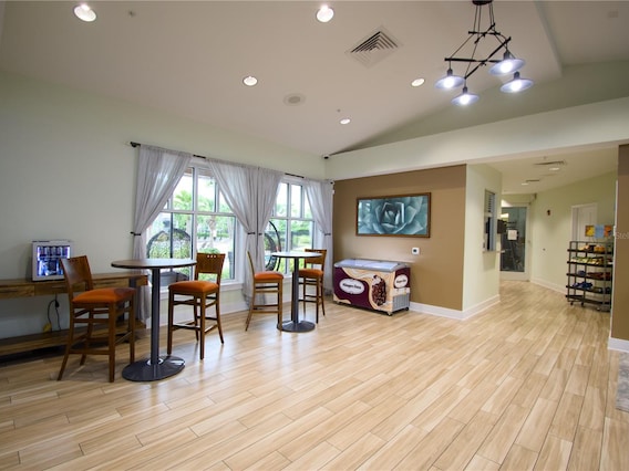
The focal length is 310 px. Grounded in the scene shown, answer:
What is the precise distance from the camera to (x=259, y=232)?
195 inches

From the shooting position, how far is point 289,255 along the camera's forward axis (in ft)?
13.0

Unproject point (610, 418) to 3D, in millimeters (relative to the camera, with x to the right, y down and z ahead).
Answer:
(2108, 1309, 2312)

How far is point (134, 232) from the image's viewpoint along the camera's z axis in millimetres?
3711

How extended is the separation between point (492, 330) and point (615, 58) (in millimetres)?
3528

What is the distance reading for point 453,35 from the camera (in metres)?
3.35

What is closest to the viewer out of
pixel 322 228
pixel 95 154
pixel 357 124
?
pixel 95 154

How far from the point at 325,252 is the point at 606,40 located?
12.9 feet

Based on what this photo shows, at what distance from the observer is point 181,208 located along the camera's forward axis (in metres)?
4.26

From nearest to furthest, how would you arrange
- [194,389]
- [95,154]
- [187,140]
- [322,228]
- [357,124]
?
[194,389], [95,154], [187,140], [357,124], [322,228]

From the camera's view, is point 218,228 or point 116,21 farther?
point 218,228

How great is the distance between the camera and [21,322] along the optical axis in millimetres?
3035

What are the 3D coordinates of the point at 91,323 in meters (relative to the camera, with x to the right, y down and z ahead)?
(-1.92, 0.76, 2.57)

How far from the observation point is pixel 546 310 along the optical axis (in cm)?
568

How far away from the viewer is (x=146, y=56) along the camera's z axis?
304 cm

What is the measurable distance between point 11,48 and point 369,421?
4359 mm

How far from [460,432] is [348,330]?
2.13 m

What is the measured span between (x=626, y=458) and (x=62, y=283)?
4444 millimetres

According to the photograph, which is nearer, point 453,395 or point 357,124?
point 453,395

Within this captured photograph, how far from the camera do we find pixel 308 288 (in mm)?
6052

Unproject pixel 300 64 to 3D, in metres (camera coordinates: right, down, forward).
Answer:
(-0.16, -1.93, 3.48)

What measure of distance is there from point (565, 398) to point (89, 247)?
15.7ft
